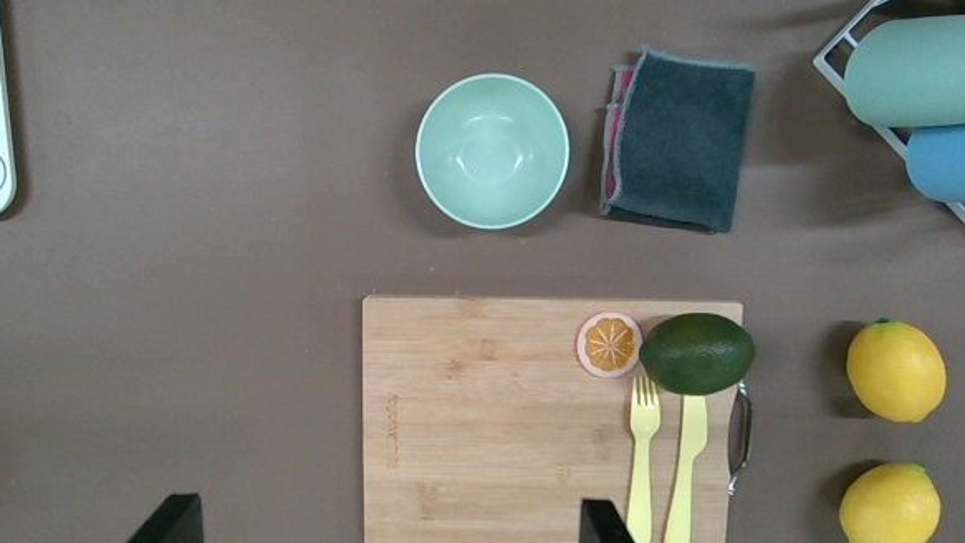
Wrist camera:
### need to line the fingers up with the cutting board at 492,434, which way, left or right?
Should be right.

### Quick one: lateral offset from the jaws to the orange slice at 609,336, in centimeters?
Something like 16.1 centimeters right.

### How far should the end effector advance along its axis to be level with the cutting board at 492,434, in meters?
Around 0.393 meters forward.

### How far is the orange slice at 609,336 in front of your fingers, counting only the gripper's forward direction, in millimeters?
That'd be 384 millimeters.

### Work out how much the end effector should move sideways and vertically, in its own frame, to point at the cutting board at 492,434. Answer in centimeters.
Move 6.2 centimeters right and 12.3 centimeters down.

